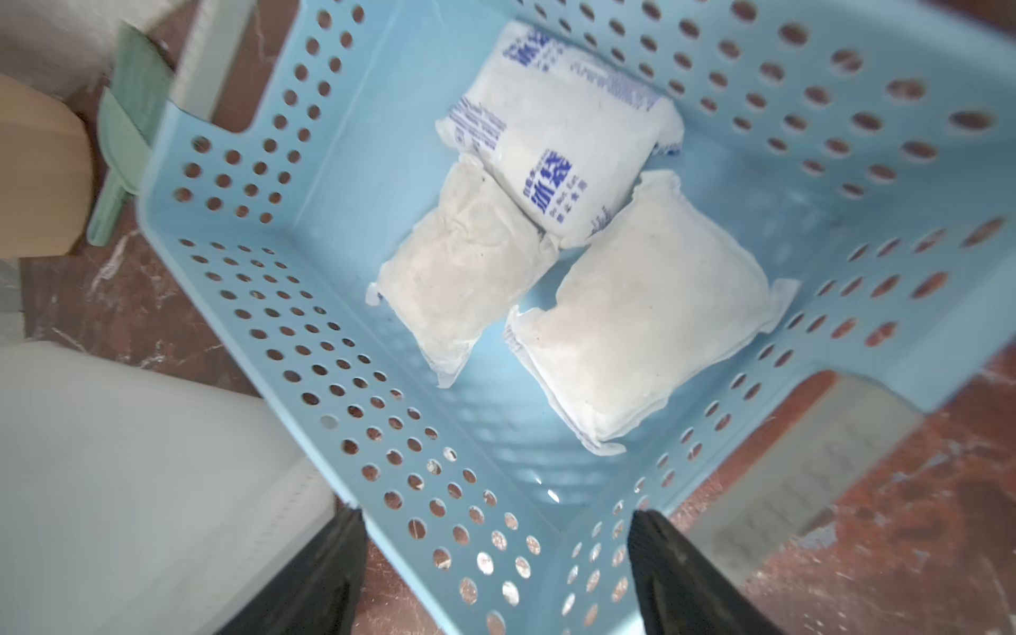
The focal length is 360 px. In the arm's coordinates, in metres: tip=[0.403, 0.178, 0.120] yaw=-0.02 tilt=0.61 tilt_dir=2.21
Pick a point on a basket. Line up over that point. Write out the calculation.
Basket: pixel (308, 341)
Spot straight below the gripper: (575, 423)
Gap right in the picture ≈ -0.139 m
Gap up in the picture ≈ 0.039 m
Picture right, in the arm's axes = (cos(yaw), sin(yaw)) = (cos(-0.02), sin(-0.02)) = (1.000, -0.020)
Picture up, in the arm's axes = (-sin(yaw), cos(yaw)) = (0.020, 1.000)
Move = gap right × picture right + gap up × picture up = -0.139 × (1.000, -0.020) + 0.039 × (0.020, 1.000) = (-0.138, 0.042) m
New position = tip + move = (0.403, 0.178) + (-0.138, 0.042) = (0.265, 0.220) m
Length of the move = √((-0.138)² + 0.042²) = 0.144 m
Lined up before moving (within 0.02 m)? 0.144 ≥ 0.02, so no
